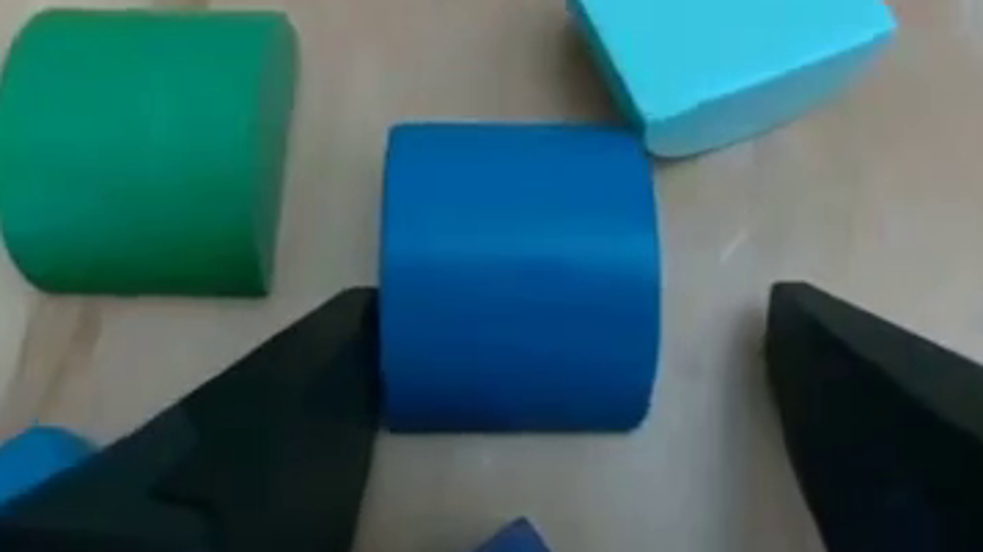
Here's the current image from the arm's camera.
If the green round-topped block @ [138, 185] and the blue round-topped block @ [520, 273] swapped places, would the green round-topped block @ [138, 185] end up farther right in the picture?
Yes
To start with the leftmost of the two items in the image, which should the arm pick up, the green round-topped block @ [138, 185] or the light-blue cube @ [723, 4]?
The green round-topped block
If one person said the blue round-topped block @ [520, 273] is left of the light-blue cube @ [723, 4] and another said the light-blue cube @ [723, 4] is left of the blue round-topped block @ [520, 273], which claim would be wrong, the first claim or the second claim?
The second claim
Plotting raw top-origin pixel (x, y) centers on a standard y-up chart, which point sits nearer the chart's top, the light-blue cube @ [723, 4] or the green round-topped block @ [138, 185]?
The green round-topped block
